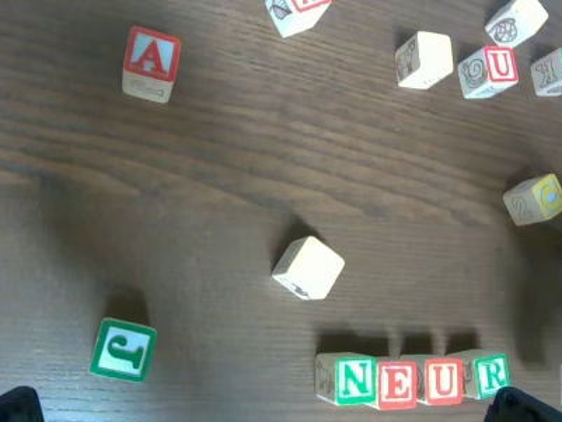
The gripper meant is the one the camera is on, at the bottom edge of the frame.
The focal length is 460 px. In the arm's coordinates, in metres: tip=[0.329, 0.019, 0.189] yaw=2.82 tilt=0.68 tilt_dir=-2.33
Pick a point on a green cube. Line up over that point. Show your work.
Green cube: at (125, 342)
Going straight down, the gripper lands at: (154, 351)
Offset right in the picture ≈ -0.019 m
Offset up in the picture ≈ 0.006 m
Picture right, in the arm's axes = (cos(yaw), sin(yaw)) = (cos(2.82), sin(2.82)) = (-0.949, 0.316)
Picture up, in the arm's axes = (-sin(yaw), cos(yaw)) = (-0.316, -0.949)
Move = offset right · picture right + offset up · picture up = -0.019 · (-0.949, 0.316) + 0.006 · (-0.316, -0.949) = (0.016, -0.012) m
Goal = tip + move = (0.329, 0.019) + (0.016, -0.012) = (0.345, 0.007) m
Distance to move = √(0.016² + (-0.012)²) = 0.02000 m
Lined up before moving (within 0.02 m)? 0.02000 ≥ 0.02, so no
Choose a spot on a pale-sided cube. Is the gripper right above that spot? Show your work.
Pale-sided cube: at (423, 58)
Going straight down, the gripper lands at: (154, 351)
Offset right in the picture ≈ 0.181 m
Offset up in the picture ≈ 0.212 m
Picture right, in the arm's axes = (cos(yaw), sin(yaw)) = (cos(2.82), sin(2.82)) = (-0.949, 0.316)
Picture up, in the arm's axes = (-sin(yaw), cos(yaw)) = (-0.316, -0.949)
Move = offset right · picture right + offset up · picture up = 0.181 · (-0.949, 0.316) + 0.212 · (-0.316, -0.949) = (-0.239, -0.144) m
Goal = tip + move = (0.329, 0.019) + (-0.239, -0.144) = (0.090, -0.125) m
Distance to move = √((-0.239)² + (-0.144)²) = 0.279 m
Lined up (within 0.02 m)? 0.279 ≥ 0.02, so no
